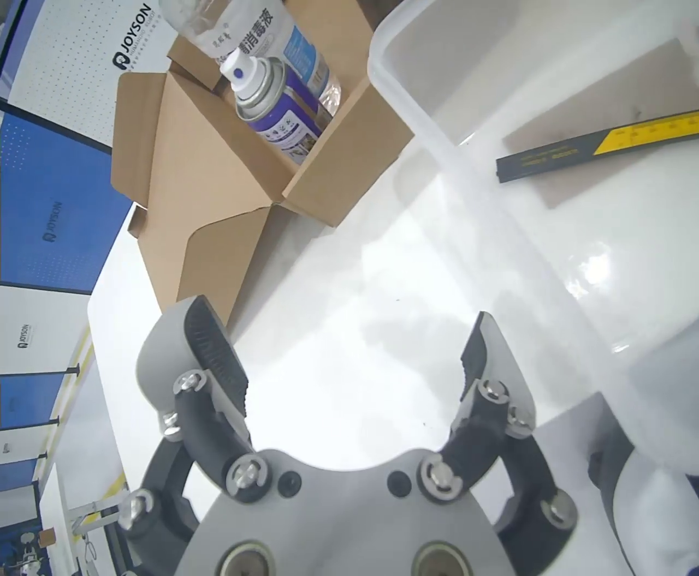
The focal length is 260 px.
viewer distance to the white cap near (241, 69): 13.8 centimetres
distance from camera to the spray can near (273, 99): 14.9 centimetres
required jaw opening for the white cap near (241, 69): 2.2 centimetres
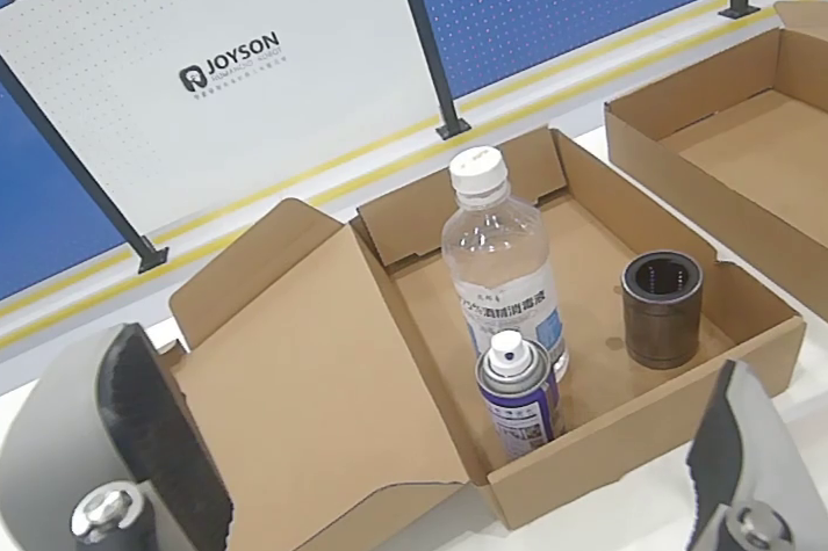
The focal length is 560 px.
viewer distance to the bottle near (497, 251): 32.0 centimetres
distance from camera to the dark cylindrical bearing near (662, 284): 38.0 centimetres
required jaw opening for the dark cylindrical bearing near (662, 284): 4.7 centimetres
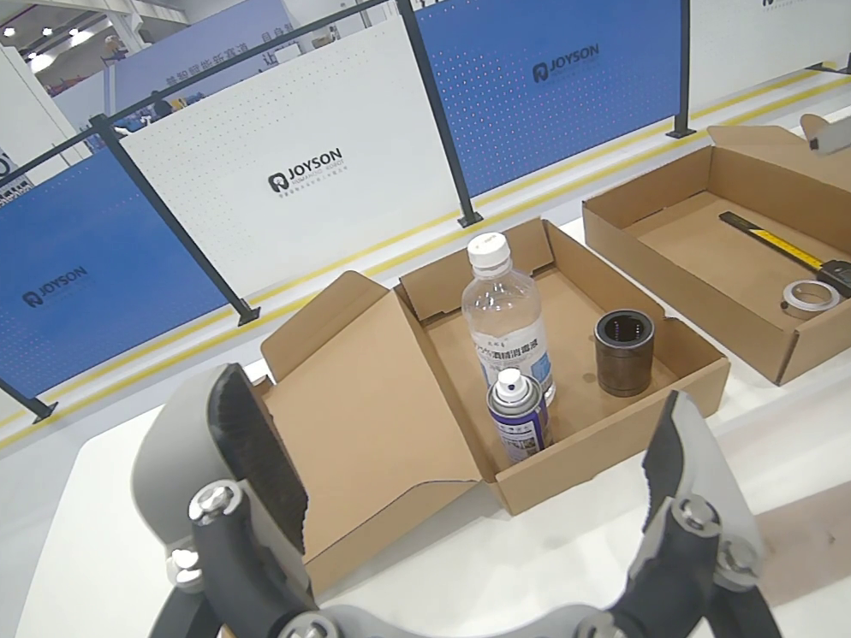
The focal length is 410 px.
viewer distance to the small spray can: 30.2 centimetres
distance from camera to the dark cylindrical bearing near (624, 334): 37.7 centimetres
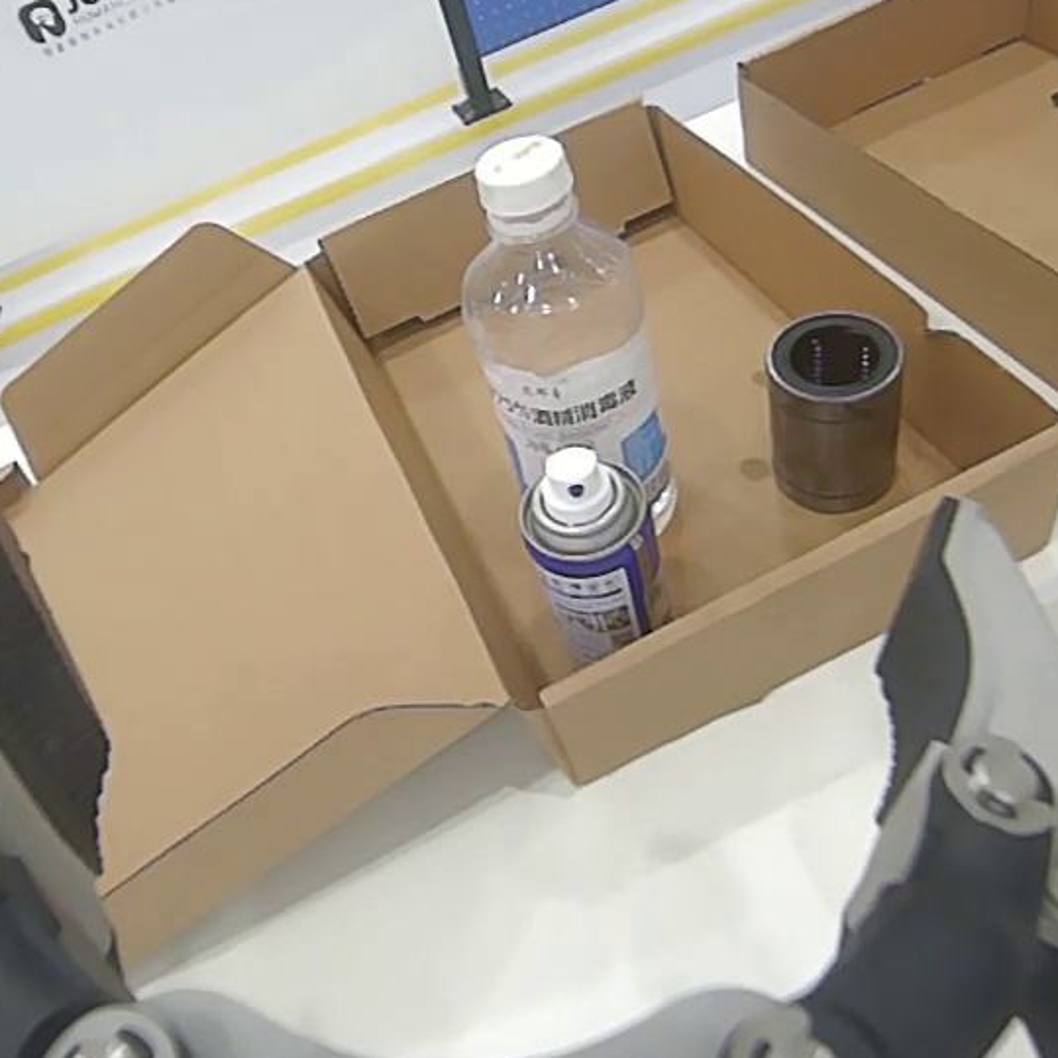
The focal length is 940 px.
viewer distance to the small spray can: 30.3 centimetres
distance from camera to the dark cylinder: 37.7 centimetres
